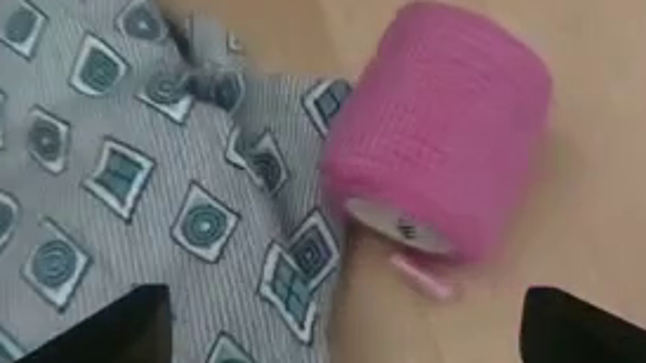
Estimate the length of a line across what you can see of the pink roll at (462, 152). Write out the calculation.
True size ≈ 4.9 cm
Edge pixels: (349, 95), (526, 184)
Apparent size = √((526 − 349)² + (184 − 95)²) = 198 px
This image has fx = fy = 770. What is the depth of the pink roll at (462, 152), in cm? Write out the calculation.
Distance from the camera = focal length × true size ÷ apparent size = 770 × 4.9 ÷ 198 = 19.1 cm
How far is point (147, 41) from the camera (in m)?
0.234
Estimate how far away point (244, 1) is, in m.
0.268
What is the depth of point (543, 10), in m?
0.232
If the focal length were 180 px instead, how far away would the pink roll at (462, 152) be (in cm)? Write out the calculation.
Distance from the camera = focal length × true size ÷ apparent size = 180 × 4.9 ÷ 198 = 4.5 cm
